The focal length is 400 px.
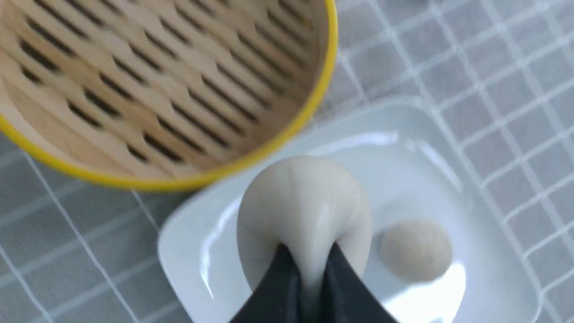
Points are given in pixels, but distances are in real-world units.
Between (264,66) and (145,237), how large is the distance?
151mm

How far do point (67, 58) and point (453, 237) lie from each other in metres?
0.315

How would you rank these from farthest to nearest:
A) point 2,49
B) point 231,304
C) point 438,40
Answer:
point 438,40 → point 231,304 → point 2,49

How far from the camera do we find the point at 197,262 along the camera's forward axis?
0.941ft

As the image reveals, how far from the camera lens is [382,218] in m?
0.322

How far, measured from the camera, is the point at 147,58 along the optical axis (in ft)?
0.915

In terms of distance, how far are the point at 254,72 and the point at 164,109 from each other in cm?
6.8

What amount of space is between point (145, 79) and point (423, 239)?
0.240 m

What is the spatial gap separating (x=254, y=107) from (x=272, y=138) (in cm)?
2.5

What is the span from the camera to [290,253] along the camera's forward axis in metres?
0.104

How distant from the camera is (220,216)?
28.9 centimetres

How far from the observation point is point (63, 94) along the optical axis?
26.1cm

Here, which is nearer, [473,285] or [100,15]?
[100,15]

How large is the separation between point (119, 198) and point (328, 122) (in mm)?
165

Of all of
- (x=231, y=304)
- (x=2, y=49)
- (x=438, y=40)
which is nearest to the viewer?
(x=2, y=49)

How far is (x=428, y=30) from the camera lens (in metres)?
0.345

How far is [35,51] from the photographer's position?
0.865ft

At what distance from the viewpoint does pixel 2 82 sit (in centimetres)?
24.6

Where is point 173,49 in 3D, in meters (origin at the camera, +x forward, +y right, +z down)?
(0.279, -0.079, -0.081)

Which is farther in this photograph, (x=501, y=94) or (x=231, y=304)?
(x=501, y=94)

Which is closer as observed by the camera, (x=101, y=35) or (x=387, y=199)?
(x=101, y=35)

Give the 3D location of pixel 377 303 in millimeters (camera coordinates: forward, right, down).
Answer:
(84, 18, 28)

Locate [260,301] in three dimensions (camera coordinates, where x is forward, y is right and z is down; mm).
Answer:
(83, -6, 28)
